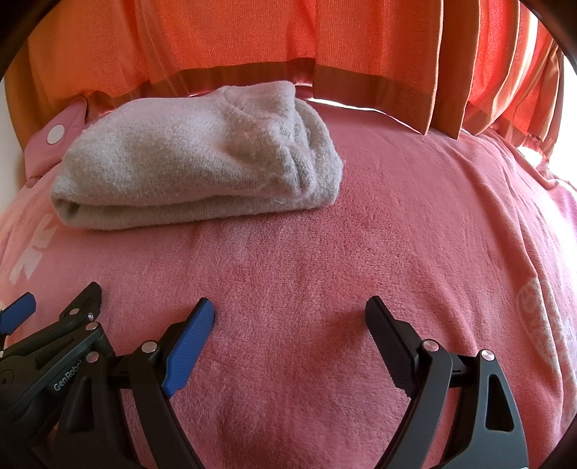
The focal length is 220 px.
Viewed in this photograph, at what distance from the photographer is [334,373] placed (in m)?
0.096

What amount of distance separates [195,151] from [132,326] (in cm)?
11.0

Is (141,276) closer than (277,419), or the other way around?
(277,419)

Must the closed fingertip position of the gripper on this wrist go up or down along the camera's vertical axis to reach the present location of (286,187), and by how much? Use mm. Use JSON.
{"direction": "up", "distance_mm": 69}

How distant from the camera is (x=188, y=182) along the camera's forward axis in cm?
12.0

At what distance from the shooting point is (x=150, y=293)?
4.55 inches

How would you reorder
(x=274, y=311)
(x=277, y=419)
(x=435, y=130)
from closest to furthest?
(x=277, y=419) < (x=274, y=311) < (x=435, y=130)

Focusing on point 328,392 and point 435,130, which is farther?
point 435,130

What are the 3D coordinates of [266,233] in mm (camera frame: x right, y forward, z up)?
(-14, 150, 6)

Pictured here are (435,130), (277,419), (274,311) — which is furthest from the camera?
(435,130)

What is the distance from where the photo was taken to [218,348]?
0.102 meters

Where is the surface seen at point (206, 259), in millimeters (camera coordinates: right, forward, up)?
(-51, 135, -10)

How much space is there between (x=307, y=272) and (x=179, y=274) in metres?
0.079

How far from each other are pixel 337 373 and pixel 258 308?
0.055 meters

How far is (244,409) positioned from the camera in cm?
8.3

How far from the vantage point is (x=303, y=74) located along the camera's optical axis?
13.75 inches

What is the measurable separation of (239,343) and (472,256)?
191 millimetres

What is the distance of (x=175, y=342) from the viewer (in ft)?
0.234

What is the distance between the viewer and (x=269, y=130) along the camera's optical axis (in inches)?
4.76

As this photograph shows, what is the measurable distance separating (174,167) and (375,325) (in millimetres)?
139

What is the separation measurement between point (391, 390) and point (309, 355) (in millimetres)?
49

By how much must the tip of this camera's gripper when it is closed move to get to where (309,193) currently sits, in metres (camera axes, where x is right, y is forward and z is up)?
(0.013, 0.009, 0.068)

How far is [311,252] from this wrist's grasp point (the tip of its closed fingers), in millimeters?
36

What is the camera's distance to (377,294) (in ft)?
0.407

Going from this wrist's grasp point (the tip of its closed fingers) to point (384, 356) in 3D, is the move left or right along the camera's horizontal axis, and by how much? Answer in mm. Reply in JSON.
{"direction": "right", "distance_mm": 42}

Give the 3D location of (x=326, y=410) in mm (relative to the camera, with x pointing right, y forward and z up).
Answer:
(19, 84, -80)

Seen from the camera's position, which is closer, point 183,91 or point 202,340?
point 202,340
